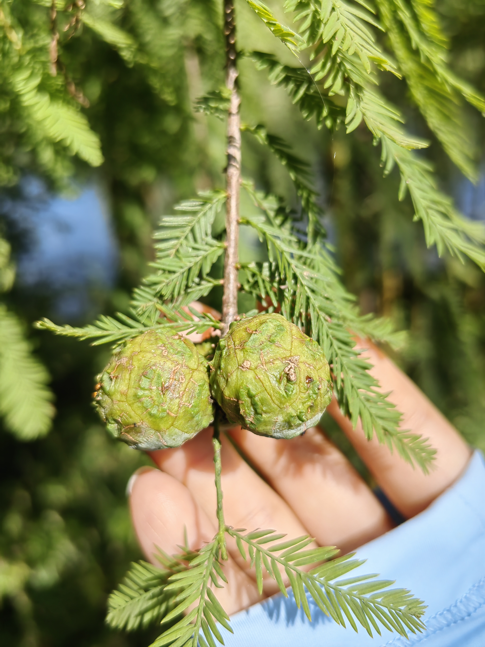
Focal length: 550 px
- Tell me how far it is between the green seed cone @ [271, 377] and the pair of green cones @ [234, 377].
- Approximately 0.008 metres
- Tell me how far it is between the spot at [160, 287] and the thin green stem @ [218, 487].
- Approximately 0.052 metres
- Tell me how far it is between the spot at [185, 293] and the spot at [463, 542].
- Approximately 0.135 metres
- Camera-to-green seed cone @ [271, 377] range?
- Approximately 0.121 metres
